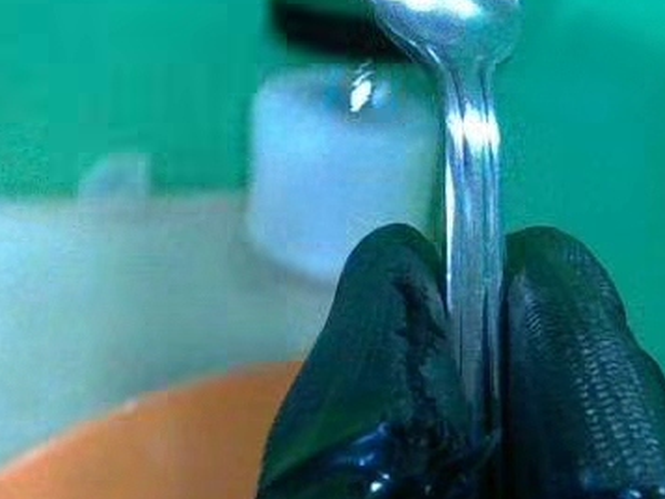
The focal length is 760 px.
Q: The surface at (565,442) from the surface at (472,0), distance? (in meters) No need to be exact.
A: 0.08 meters
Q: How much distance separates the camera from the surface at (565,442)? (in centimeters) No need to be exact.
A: 6 centimeters
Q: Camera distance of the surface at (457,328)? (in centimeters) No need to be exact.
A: 8 centimeters
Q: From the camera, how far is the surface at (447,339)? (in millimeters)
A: 71 millimeters
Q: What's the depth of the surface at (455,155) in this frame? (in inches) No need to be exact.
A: 4 inches
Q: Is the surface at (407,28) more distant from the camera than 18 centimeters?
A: No
